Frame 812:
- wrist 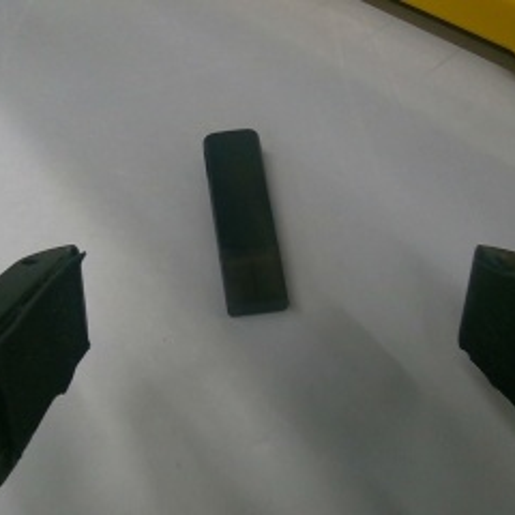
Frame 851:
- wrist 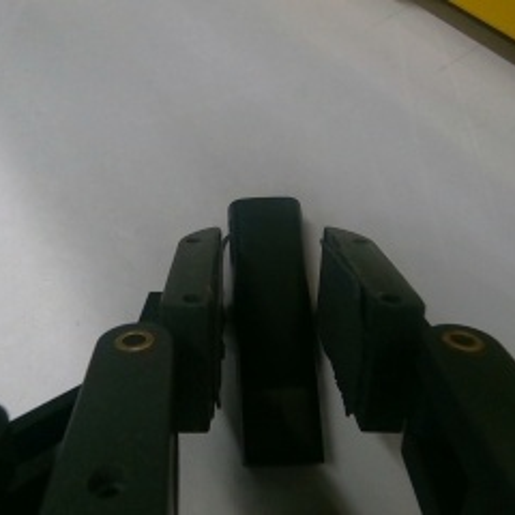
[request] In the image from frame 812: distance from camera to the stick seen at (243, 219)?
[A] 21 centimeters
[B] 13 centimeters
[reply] [B] 13 centimeters
